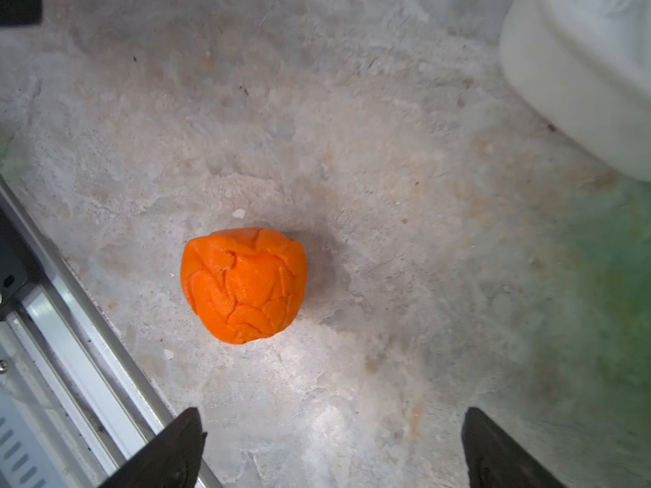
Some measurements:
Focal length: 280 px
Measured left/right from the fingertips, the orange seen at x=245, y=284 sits 5cm left.
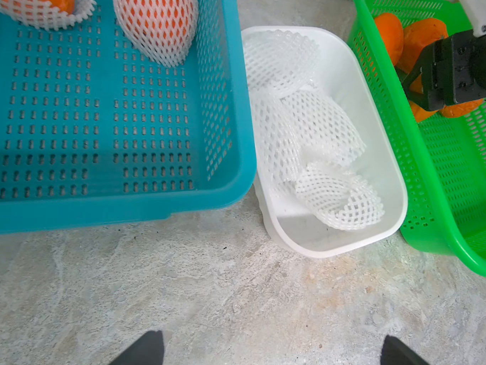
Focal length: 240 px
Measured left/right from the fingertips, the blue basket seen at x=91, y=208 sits 11cm left.
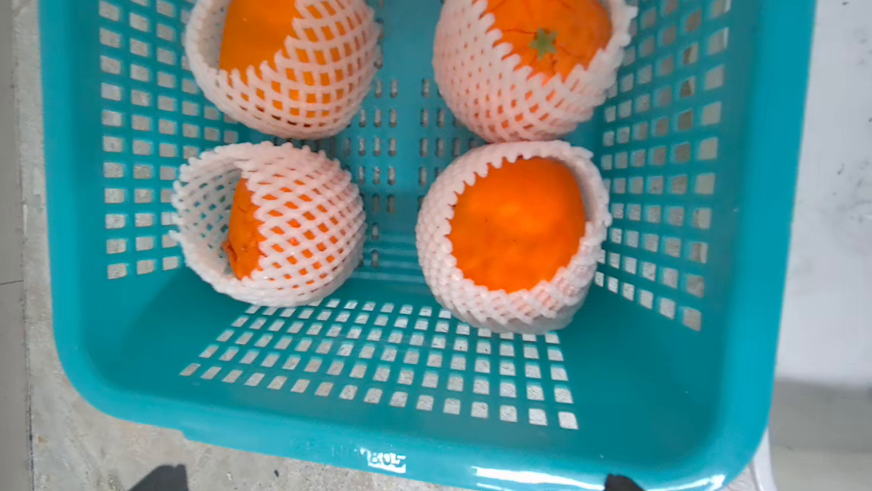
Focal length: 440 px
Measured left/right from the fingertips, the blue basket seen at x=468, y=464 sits 2cm right.
